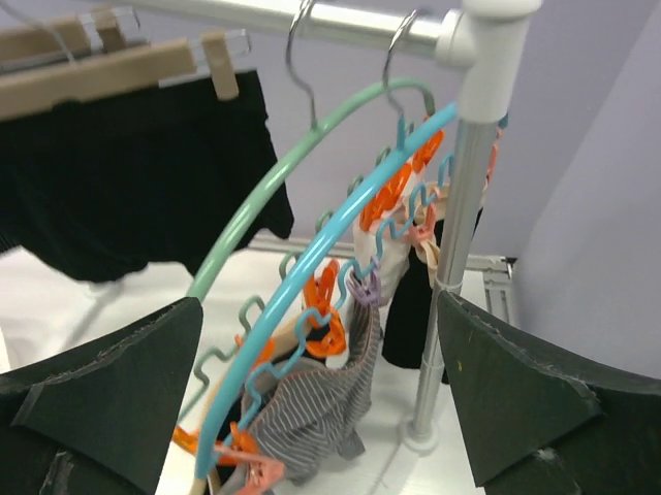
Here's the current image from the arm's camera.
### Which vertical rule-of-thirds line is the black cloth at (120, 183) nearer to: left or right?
left

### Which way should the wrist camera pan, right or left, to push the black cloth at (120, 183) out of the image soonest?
right

